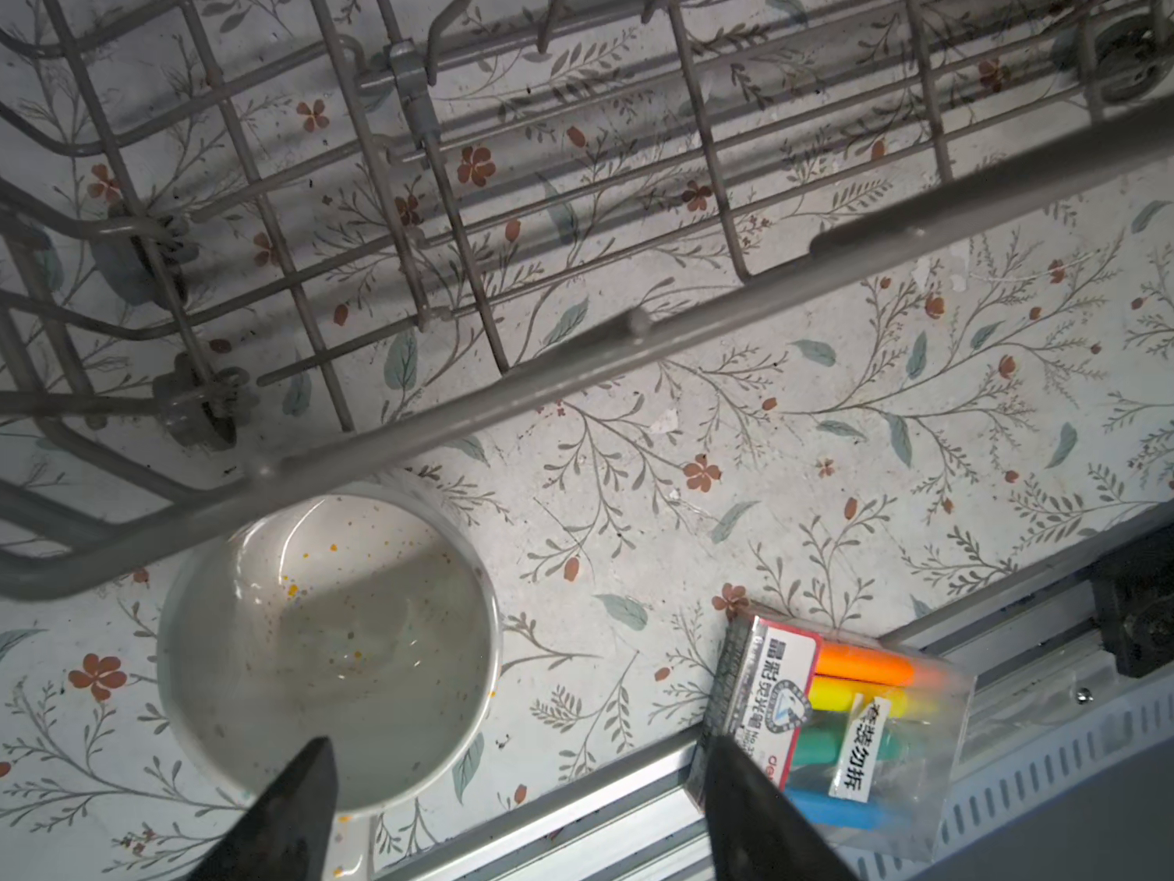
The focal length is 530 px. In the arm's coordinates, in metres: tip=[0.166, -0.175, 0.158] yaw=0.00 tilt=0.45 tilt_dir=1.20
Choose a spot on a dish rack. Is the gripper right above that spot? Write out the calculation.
Dish rack: pixel (1097, 53)
Going straight down, the gripper lands at: (480, 649)
Offset right in the picture ≈ 0.327 m
Offset up in the picture ≈ 0.240 m
Picture right, in the arm's axes = (cos(yaw), sin(yaw)) = (cos(0.00), sin(0.00)) = (1.000, 0.000)
Picture up, in the arm's axes = (-sin(yaw), cos(yaw)) = (0.000, 1.000)
Move = offset right × picture right + offset up × picture up = 0.327 × (1.000, 0.000) + 0.240 × (0.000, 1.000) = (0.327, 0.240) m
Goal = tip + move = (0.166, -0.175) + (0.327, 0.240) = (0.493, 0.065) m
Distance to move = √(0.327² + 0.240²) = 0.406 m
Lined up (within 0.02 m)? 0.406 ≥ 0.02, so no
